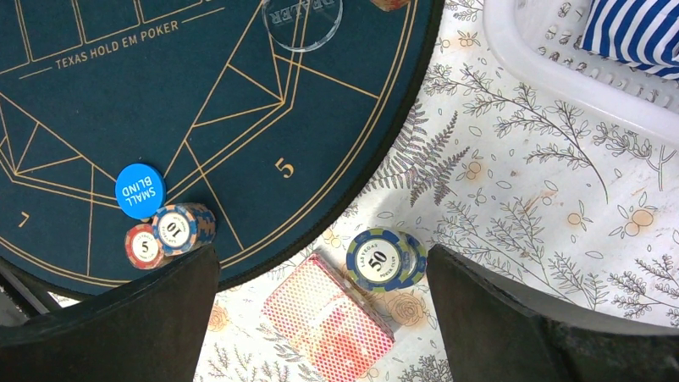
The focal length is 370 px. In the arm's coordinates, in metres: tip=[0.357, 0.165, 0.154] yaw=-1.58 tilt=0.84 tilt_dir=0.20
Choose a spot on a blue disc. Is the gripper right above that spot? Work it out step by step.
Blue disc: pixel (139, 184)
Spot straight below the gripper: (365, 219)
Error right in the picture ~ -0.201 m
Error up in the picture ~ 0.030 m
Picture right, in the arm's axes = (cos(yaw), sin(yaw)) = (cos(-1.58), sin(-1.58)) = (-0.009, -1.000)
Picture up, in the arm's axes = (-sin(yaw), cos(yaw)) = (1.000, -0.009)
Move = error right * picture right + error up * picture up = -0.201 * (-0.009, -1.000) + 0.030 * (1.000, -0.009) = (0.032, 0.201) m
Goal = tip + move = (0.357, 0.165) + (0.032, 0.201) = (0.389, 0.366) m
Length of the move = sqrt(0.032**2 + 0.201**2) = 0.204 m
Lined up (within 0.02 m)? 0.204 >= 0.02, so no
